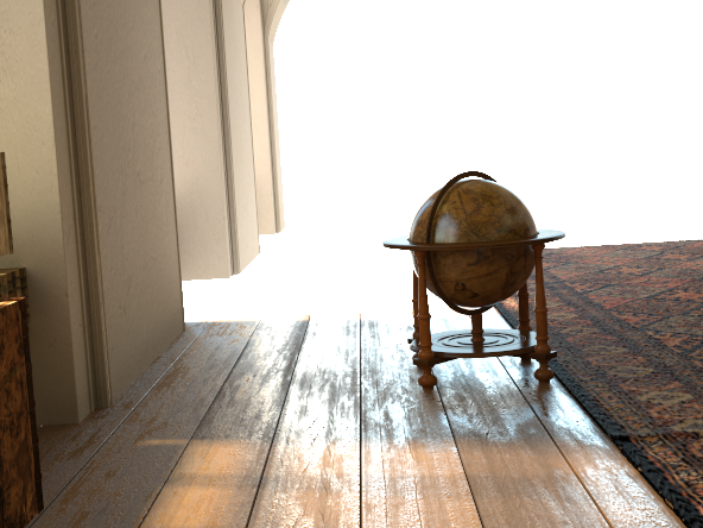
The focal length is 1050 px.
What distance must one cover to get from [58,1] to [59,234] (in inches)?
60.0

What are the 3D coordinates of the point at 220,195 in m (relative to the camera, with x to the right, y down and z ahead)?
(-1.81, -0.94, 14.46)

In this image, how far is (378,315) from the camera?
34.5ft

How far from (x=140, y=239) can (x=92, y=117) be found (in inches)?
62.2

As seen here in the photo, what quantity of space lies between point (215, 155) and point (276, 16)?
30.3 feet

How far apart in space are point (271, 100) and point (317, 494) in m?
18.1

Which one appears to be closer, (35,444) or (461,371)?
(35,444)

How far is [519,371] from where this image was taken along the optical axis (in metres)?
7.55

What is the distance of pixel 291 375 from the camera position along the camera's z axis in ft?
25.8

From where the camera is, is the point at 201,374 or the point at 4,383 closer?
the point at 4,383

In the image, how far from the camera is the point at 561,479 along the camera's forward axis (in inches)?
201

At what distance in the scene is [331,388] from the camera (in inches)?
290

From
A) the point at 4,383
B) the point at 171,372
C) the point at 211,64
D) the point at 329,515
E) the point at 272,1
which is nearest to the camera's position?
the point at 4,383

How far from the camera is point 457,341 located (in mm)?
7532

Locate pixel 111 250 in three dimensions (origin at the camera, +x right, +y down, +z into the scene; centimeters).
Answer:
(-172, -10, 749)

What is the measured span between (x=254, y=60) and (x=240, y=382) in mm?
15256

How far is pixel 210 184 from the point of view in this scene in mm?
14446

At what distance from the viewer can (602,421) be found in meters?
6.00

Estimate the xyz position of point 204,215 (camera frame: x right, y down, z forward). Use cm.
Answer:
(-203, -67, 1449)

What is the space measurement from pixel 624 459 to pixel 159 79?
237 inches

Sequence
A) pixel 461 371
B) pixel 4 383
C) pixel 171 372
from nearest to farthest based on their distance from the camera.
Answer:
1. pixel 4 383
2. pixel 461 371
3. pixel 171 372

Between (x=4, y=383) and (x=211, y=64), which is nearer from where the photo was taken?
(x=4, y=383)

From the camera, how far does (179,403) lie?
714cm
